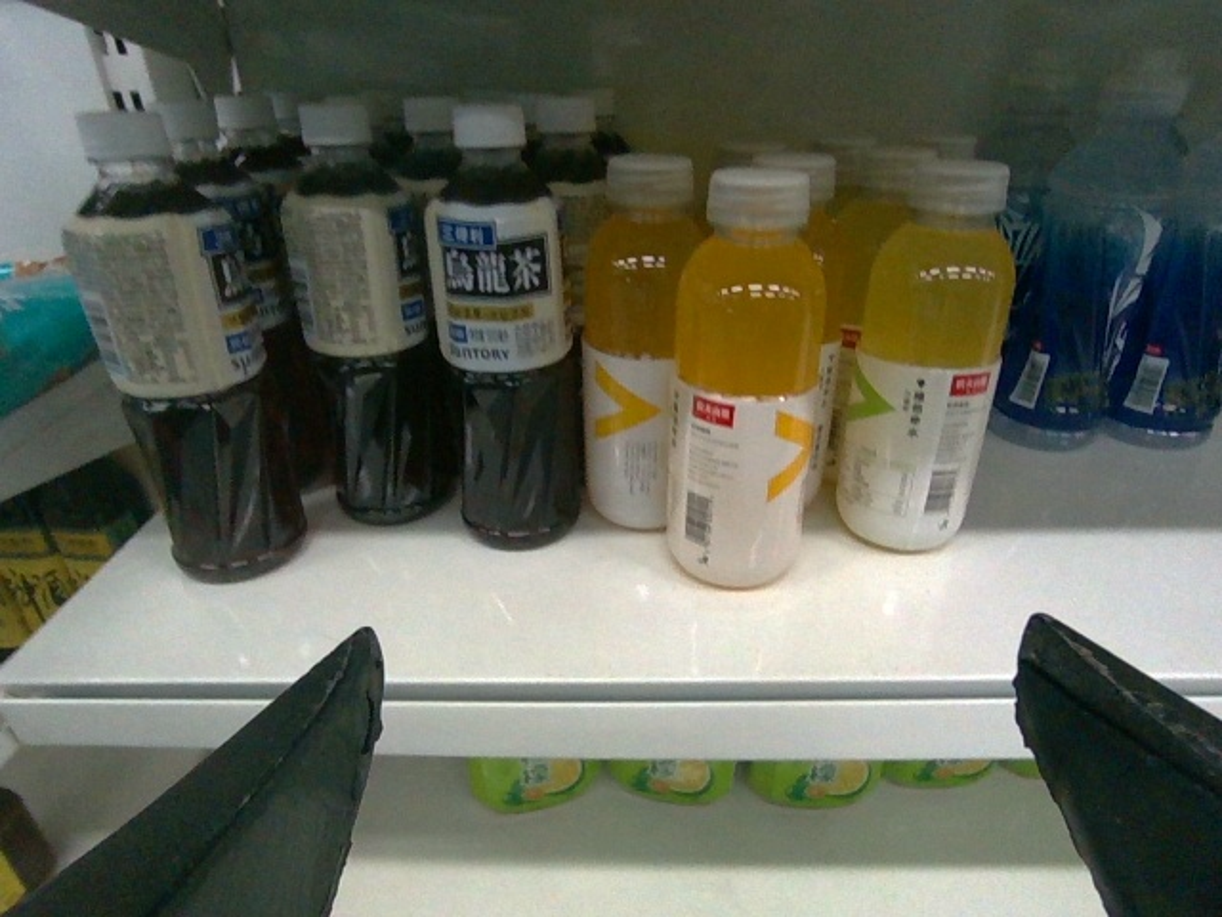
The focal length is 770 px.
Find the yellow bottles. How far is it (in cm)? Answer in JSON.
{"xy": [745, 383], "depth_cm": 31.4}
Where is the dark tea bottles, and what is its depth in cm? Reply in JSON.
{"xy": [501, 325], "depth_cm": 33.6}
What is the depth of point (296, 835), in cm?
7.6
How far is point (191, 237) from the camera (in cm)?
30.5
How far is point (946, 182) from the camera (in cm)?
32.2
